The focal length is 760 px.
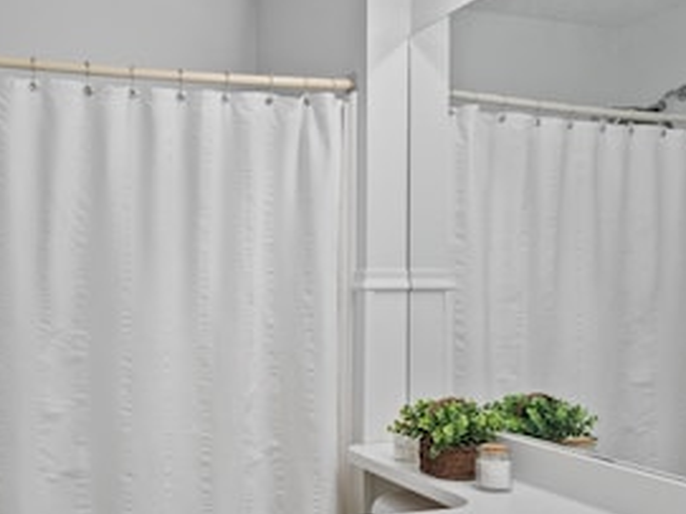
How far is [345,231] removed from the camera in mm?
2286

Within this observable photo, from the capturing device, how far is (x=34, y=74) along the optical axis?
85.9 inches

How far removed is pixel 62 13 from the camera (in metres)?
2.62

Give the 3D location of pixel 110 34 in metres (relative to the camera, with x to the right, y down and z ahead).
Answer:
(-0.83, -0.79, 2.69)

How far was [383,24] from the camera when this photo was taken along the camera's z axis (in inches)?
88.7

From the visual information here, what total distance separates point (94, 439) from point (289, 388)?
574 mm

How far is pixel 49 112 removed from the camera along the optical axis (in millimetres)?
1961

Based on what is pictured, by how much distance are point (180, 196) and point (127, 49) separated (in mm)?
899

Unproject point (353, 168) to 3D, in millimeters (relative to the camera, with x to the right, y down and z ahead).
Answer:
(18, -252, 2281)

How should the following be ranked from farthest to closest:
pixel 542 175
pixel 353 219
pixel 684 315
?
pixel 353 219
pixel 542 175
pixel 684 315

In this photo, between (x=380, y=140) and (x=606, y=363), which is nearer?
(x=606, y=363)

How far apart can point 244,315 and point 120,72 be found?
2.45 ft

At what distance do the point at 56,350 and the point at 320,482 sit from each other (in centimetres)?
84

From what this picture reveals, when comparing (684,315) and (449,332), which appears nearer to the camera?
(684,315)

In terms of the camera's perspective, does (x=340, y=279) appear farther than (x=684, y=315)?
Yes

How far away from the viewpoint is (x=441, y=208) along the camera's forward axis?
85.8 inches

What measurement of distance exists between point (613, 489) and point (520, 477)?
268mm

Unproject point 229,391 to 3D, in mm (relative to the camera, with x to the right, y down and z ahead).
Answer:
(-326, 381, 2101)

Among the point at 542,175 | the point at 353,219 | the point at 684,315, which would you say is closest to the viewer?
the point at 684,315

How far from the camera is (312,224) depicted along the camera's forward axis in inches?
87.7

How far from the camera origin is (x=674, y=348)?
5.33 ft

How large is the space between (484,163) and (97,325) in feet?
3.60

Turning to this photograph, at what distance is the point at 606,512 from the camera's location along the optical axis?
160 centimetres
